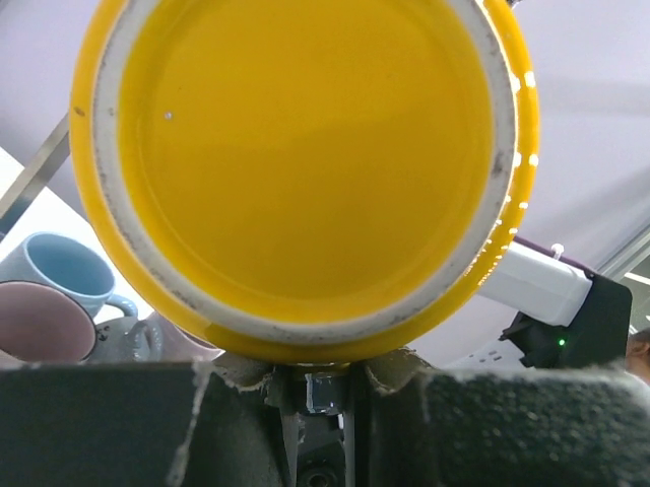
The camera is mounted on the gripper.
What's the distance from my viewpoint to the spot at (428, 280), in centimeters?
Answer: That's 6.9 cm.
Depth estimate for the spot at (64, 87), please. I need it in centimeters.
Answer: I'd estimate 63.4 cm.
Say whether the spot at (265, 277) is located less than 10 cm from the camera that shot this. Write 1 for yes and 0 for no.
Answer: 1
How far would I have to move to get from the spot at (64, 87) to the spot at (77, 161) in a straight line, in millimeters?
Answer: About 723 mm.
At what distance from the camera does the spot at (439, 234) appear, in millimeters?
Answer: The depth is 71 mm.
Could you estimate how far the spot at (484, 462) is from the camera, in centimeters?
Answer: 2.9 cm or so.
